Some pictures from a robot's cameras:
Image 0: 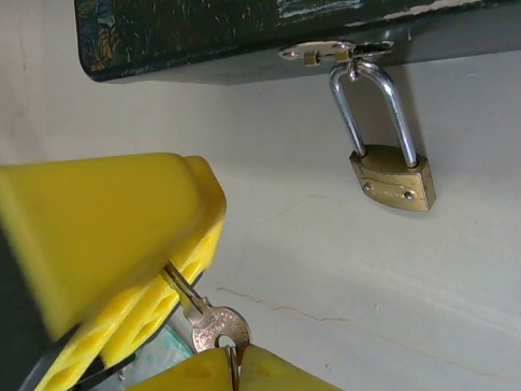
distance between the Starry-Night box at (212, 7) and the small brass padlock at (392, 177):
90 mm
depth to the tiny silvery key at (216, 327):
94 mm
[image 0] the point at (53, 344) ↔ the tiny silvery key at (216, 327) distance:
36 mm
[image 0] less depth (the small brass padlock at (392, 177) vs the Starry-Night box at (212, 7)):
the Starry-Night box
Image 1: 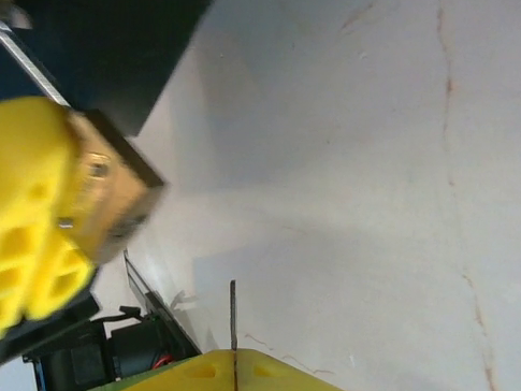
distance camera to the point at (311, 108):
157 mm
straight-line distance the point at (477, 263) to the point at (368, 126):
50 mm
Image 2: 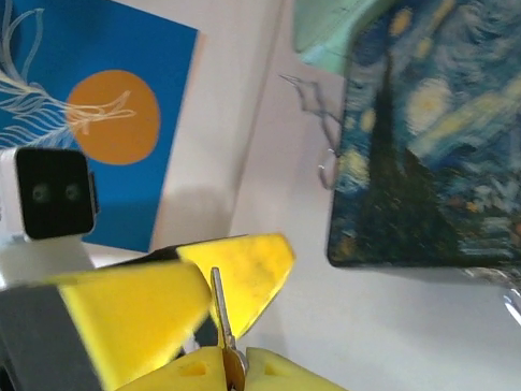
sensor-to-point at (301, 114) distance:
595 mm
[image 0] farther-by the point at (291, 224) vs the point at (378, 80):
95 mm
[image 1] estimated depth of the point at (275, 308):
214 mm
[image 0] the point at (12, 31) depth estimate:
440 mm
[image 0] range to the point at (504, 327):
169 mm
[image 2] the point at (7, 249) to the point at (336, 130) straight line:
389 mm
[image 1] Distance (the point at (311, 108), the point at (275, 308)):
107 mm
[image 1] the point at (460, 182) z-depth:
106 mm
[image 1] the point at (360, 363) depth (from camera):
155 mm
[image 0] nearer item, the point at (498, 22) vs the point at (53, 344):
the point at (53, 344)
